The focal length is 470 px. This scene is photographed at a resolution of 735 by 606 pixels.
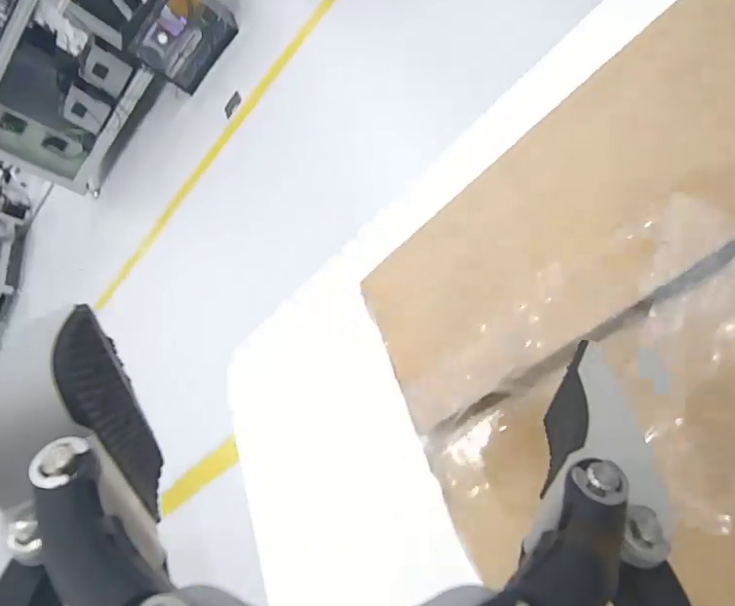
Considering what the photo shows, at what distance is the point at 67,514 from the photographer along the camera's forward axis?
68mm

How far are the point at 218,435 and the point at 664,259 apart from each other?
65.14 inches

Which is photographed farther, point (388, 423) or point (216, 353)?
point (216, 353)

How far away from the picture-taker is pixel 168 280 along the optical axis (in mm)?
2227

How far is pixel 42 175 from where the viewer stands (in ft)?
10.414

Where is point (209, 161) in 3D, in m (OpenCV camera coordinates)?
(-0.790, -0.708, 2.304)

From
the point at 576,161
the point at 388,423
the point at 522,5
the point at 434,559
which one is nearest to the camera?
the point at 576,161

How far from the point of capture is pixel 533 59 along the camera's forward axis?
125.1 cm

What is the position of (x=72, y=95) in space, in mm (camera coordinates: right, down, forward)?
(-1913, -1350, 2908)

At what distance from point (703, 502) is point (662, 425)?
3.0cm

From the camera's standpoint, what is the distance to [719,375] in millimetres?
177

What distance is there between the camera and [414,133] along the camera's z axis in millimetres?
1453

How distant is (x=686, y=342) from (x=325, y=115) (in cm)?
177.6

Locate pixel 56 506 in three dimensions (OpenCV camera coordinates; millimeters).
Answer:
(-49, 32, 68)

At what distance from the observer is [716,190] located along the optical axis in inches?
7.59

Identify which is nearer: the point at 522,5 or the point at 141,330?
the point at 522,5

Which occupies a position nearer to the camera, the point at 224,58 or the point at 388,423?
the point at 388,423

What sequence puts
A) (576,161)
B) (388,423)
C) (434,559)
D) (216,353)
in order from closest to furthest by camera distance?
(576,161), (434,559), (388,423), (216,353)

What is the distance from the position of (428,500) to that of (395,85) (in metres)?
1.477

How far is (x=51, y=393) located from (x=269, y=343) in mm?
545

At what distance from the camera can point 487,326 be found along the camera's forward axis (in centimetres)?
24.1

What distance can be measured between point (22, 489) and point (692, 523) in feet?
0.689

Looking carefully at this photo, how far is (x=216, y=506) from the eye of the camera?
1.530m
